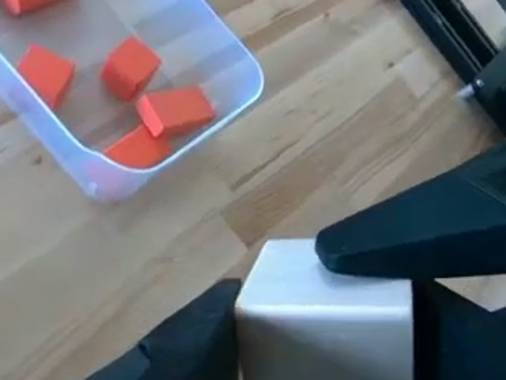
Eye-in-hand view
- the block near <130, 65> width (real) (inches): 1.7
- distance camera to the block near <130, 65> (inches): 15.0
